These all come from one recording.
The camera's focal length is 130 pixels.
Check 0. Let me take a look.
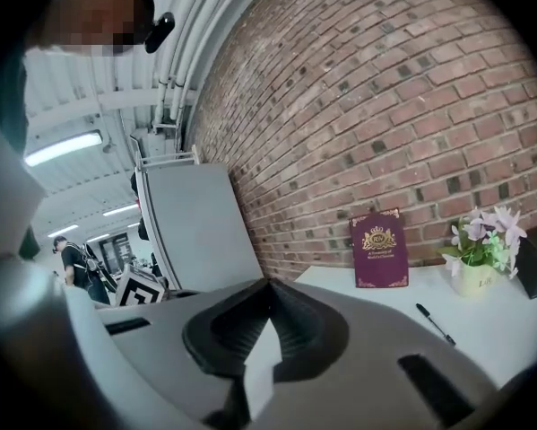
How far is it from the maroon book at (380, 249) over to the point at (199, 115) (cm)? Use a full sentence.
The direct distance between the maroon book at (380, 249) and the point at (199, 115) works out to 184.8 cm.
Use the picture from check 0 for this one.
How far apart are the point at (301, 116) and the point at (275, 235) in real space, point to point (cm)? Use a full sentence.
Going straight from the point at (301, 116) to the point at (275, 235) covers 61.7 cm.
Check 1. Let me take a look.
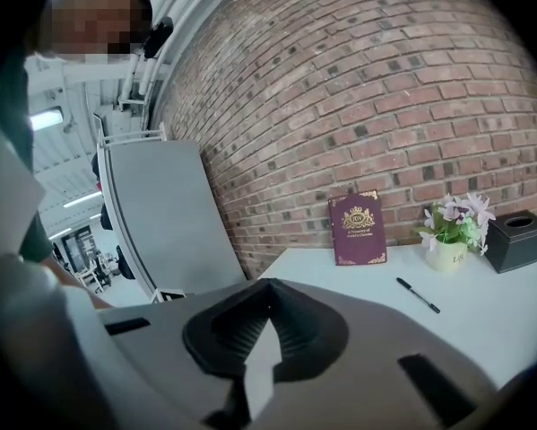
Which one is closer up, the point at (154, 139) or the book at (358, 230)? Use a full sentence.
Depth-wise, of the point at (154, 139) and the book at (358, 230), the nearer is the book at (358, 230).
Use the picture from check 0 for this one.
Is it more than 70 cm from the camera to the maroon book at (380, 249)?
no
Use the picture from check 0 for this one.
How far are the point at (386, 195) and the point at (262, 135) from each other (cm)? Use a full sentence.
Measured point to point, the point at (386, 195) and the point at (262, 135) are 61.3 cm apart.
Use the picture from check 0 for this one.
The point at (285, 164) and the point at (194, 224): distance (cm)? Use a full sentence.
The actual distance between the point at (285, 164) and the point at (194, 224) is close to 57.4 cm.
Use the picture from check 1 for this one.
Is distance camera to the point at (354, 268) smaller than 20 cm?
no
